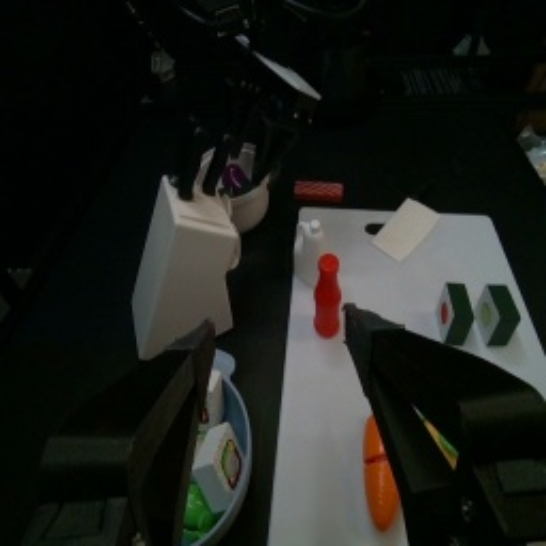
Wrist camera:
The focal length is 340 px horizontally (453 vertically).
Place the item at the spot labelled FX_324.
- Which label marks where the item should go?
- The item should go at the spot labelled FX_324.
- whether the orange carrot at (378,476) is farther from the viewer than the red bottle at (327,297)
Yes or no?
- No.
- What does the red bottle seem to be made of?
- It seems to be made of plastic.
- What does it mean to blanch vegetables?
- Boil briefly, then cool quickly
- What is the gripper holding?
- Nothing that can be seen
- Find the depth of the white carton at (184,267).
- 33.8 cm.
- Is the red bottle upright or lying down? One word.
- Upright
